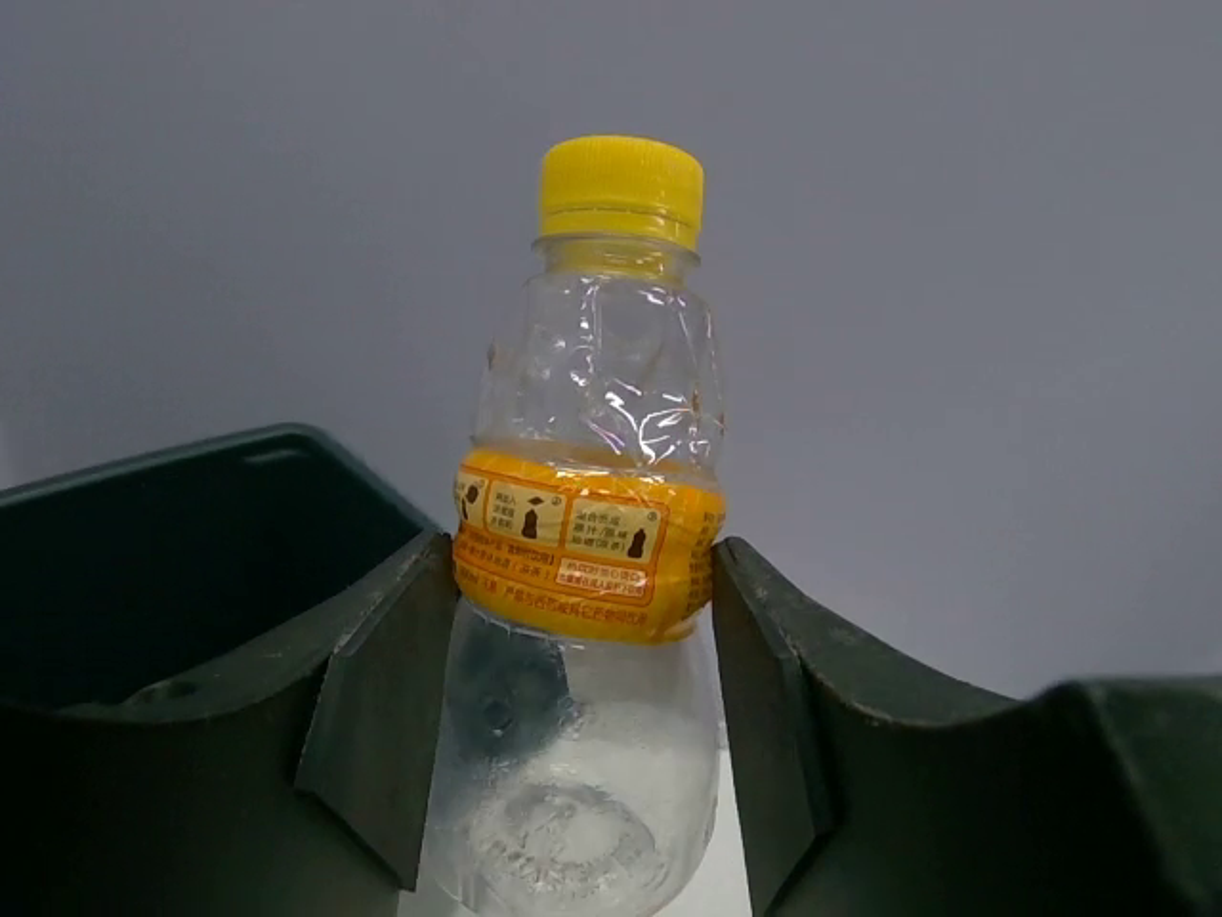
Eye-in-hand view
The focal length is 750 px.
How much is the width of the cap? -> It measures about 1.7 centimeters.
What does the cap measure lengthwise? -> Maybe 3.2 centimeters.
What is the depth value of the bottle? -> It's about 14.5 centimeters away.
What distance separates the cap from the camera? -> About 13.8 centimeters.
